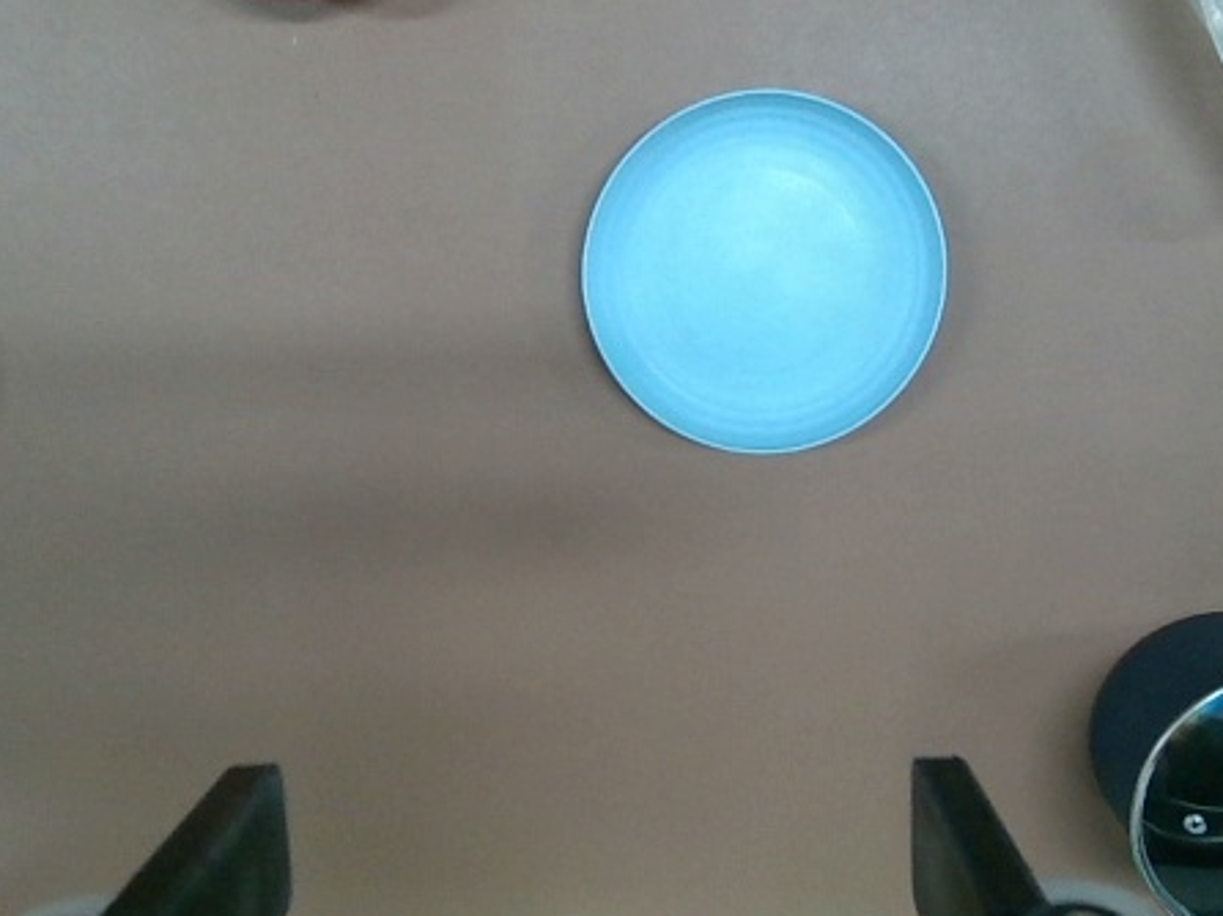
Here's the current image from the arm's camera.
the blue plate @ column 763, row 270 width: 20.5 cm
